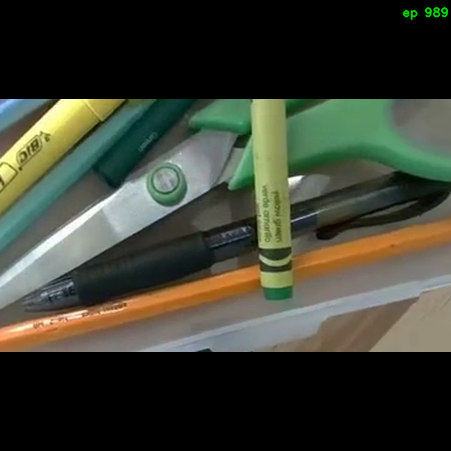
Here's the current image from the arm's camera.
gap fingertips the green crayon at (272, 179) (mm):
47
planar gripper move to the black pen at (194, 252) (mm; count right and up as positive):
[-7, 25]
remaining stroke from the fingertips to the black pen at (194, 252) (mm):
9
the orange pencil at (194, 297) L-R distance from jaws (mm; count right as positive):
-7
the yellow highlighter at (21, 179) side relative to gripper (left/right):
left
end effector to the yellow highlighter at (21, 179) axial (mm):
10
